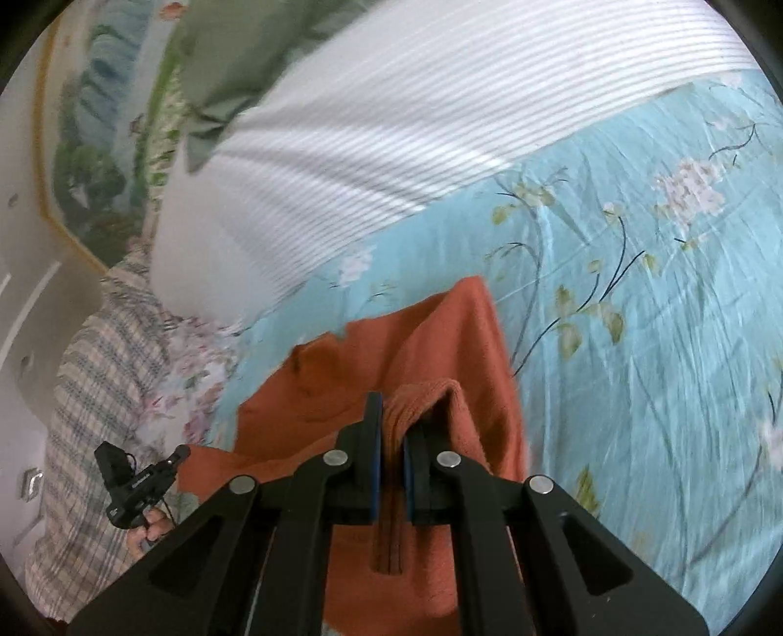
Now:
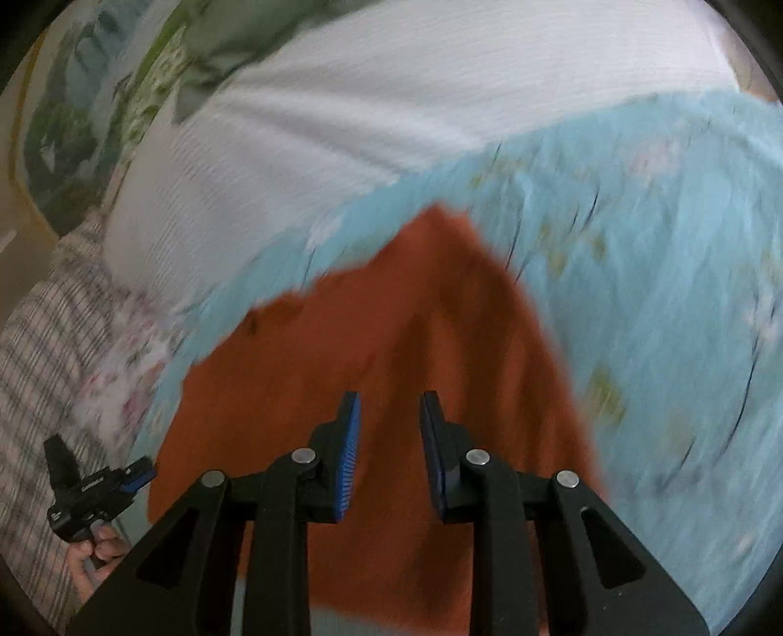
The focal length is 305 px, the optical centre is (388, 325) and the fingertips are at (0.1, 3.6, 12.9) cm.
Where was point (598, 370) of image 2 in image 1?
[587, 470]
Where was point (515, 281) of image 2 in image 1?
[528, 353]
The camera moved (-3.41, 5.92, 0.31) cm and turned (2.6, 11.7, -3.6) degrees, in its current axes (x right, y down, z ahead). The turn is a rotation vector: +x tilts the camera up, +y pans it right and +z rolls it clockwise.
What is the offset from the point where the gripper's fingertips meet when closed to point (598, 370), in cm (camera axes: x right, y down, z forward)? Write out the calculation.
In image 1: (587, 470)
Lens distortion: too large to triangulate
Estimated depth ~ 12.4 cm
Right of the camera ~ 10.4 cm
Down from the camera ~ 2.2 cm
From the fingertips = (right, down, depth) - fingertips = (10.4, 2.2, 12.4) - (0.1, 3.6, 12.9) = (10.3, -1.4, -0.5) cm
If I closed now, would that point be between the fingertips? no
